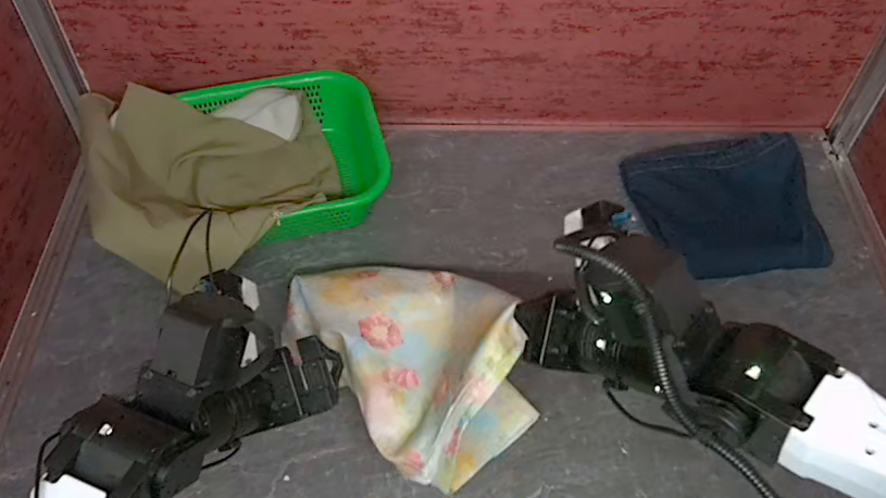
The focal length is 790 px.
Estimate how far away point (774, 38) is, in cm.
114.3
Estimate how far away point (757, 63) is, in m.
1.179
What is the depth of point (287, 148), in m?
1.178
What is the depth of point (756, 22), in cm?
112.2
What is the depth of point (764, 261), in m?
1.044
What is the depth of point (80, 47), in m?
1.156
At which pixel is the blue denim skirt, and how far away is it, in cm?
(713, 207), 112.5 cm
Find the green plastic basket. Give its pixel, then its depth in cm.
(351, 121), 118.6 cm
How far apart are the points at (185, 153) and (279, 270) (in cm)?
24.4
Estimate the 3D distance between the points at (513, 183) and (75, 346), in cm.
63.8
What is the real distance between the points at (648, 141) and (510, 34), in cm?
28.9
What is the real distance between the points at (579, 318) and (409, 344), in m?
0.293
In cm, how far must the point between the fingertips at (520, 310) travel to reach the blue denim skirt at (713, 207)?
49.8
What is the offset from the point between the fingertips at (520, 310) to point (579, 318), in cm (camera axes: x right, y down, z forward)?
3.8, -0.8, -10.2
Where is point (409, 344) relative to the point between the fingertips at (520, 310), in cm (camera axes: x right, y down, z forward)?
-11.1, 5.8, 14.2
